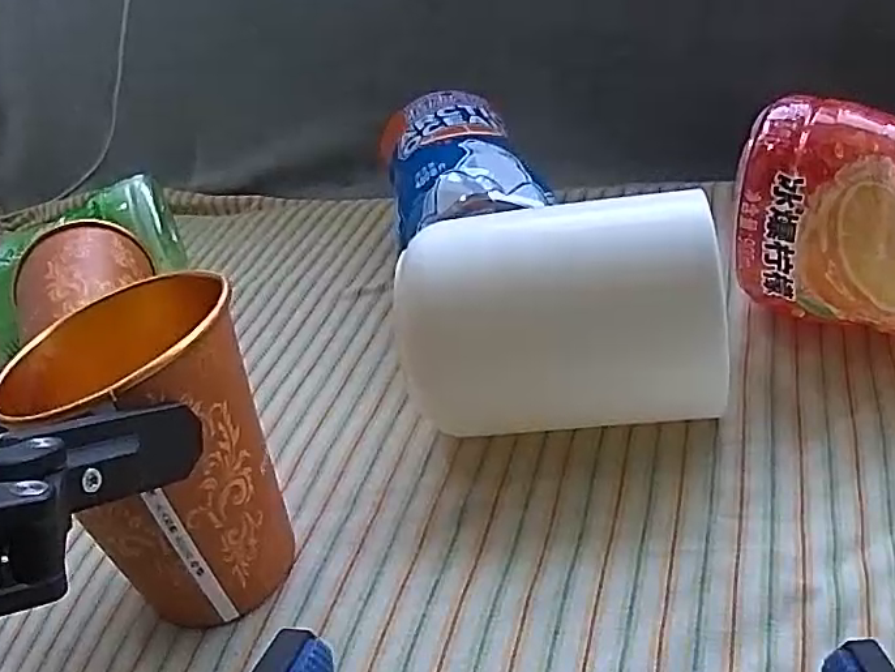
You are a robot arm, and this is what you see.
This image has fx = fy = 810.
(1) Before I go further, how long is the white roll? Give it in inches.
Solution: 3.8 in
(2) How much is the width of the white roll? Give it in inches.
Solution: 2.7 in
